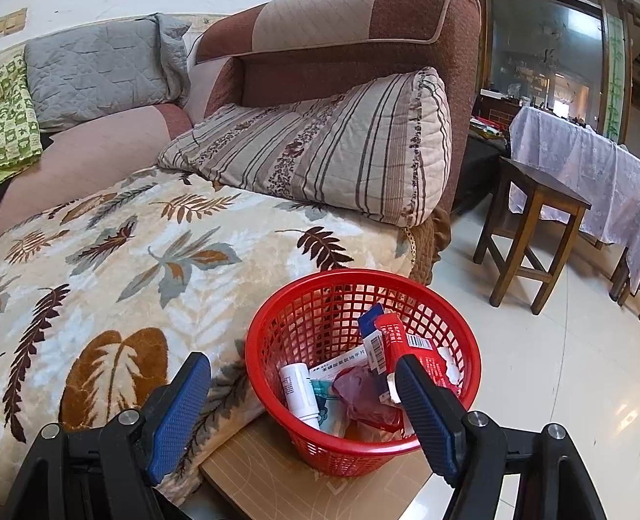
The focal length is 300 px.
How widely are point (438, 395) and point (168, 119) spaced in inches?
39.13

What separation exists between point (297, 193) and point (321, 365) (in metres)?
0.299

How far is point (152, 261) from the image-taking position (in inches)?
13.67

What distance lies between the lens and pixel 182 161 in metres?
0.671

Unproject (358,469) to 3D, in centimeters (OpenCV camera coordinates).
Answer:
(4.3, 21.2, 24.8)

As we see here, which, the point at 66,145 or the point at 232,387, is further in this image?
the point at 66,145

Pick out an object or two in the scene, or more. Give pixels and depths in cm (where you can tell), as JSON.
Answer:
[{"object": "cloth-covered table", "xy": [600, 169]}, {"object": "wooden stool", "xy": [531, 234]}, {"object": "white bottle", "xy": [301, 392], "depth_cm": 27.7}, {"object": "striped pillow", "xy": [332, 145], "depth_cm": 50.3}, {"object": "red carton", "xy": [410, 347]}, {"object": "red mesh basket", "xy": [308, 446]}]

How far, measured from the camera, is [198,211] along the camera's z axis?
1.587 ft

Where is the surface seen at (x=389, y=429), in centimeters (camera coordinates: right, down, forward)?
(6.8, 16.0, 24.8)

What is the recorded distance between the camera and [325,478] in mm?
281

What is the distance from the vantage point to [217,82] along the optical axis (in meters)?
0.803

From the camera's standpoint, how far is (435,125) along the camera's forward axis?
0.425 m

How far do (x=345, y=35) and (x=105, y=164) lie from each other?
0.698 metres

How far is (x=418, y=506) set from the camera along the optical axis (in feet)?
1.179

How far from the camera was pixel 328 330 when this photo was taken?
35.1 cm

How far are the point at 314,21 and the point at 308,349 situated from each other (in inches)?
27.88

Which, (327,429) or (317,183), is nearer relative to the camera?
(327,429)

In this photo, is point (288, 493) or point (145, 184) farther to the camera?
point (145, 184)
